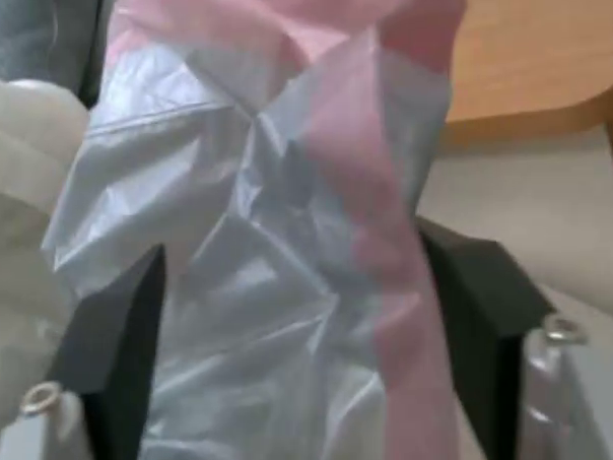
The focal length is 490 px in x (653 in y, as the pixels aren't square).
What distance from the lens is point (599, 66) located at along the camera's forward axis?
276mm

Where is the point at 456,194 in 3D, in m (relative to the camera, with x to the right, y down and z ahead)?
(0.104, -0.019, 0.359)

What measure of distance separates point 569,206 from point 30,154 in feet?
1.337

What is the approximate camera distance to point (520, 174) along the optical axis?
1.050ft

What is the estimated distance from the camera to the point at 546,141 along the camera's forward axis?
0.979ft

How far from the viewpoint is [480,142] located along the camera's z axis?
302 millimetres

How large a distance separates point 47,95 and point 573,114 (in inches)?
16.35

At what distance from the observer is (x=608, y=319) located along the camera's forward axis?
0.338m

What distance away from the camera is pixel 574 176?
0.985 feet

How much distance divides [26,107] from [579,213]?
0.424 meters

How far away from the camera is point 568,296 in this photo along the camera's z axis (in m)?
0.348

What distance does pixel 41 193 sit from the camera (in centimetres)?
40.5

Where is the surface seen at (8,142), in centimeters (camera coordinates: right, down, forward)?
(-24.9, -5.4, 38.4)

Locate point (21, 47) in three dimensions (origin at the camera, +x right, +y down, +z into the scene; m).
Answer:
(-0.351, -0.168, 0.561)

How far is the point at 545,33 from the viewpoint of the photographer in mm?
334
